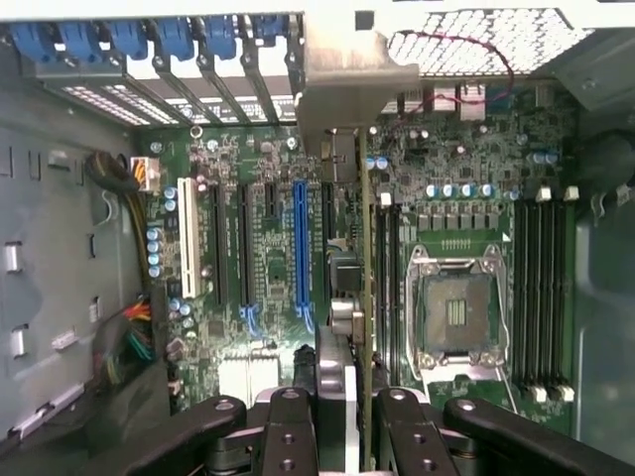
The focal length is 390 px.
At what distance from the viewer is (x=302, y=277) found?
0.286 meters

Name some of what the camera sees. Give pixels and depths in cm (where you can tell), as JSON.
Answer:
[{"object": "motherboard", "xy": [269, 169], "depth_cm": 28.8}, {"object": "gpu", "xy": [364, 258]}]

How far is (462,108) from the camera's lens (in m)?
0.257

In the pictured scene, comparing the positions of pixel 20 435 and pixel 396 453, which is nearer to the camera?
pixel 396 453

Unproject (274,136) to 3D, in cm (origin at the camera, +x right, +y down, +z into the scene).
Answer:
(-3.1, -7.8, 28.7)

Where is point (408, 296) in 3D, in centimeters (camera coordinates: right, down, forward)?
(6.9, 4.0, 29.3)

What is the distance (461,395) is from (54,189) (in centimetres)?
30.3

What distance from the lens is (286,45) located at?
17.7 centimetres

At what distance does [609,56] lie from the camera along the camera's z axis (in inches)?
7.73

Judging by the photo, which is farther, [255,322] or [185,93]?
[255,322]

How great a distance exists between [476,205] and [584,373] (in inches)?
5.82

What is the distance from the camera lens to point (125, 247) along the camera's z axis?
272mm

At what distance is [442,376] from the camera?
287 millimetres

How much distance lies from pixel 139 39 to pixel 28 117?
6.9 centimetres

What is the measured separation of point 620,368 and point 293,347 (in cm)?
22.1

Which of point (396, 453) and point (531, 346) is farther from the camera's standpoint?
point (531, 346)

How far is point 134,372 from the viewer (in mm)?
244

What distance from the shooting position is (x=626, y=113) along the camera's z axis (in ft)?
0.769
